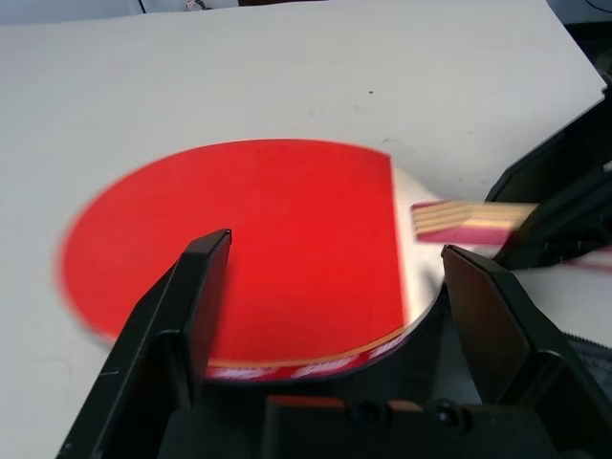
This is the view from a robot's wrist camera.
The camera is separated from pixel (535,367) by 8 cm.
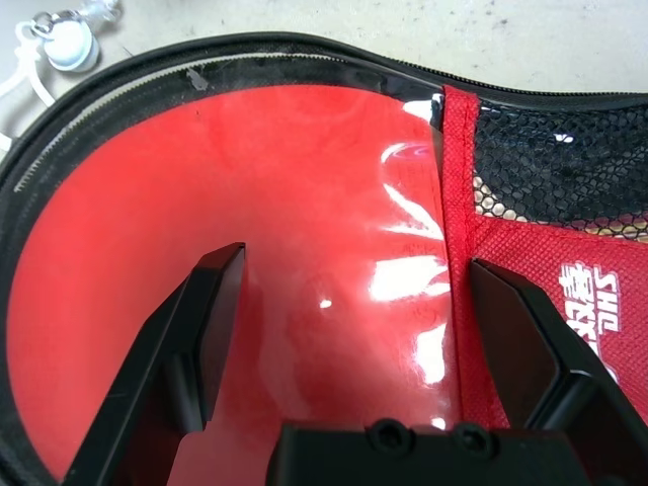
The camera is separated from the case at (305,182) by 13 cm.
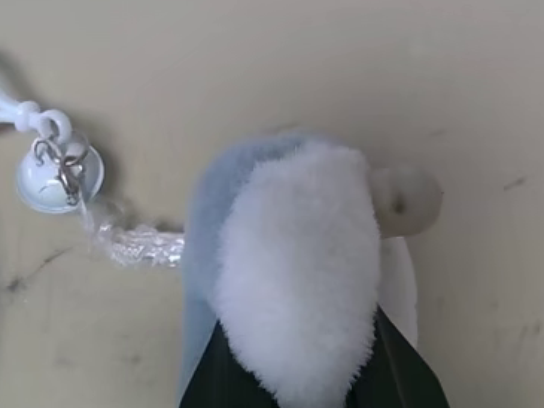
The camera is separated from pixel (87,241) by 17 cm.
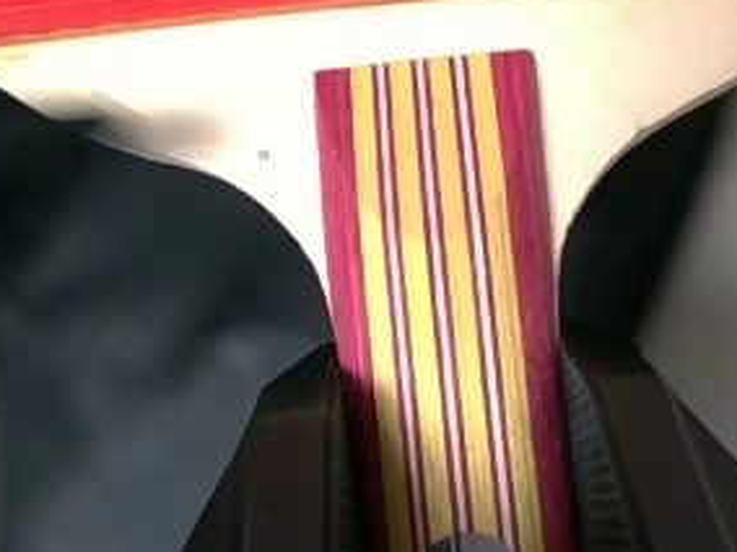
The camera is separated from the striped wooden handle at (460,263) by 12 cm.
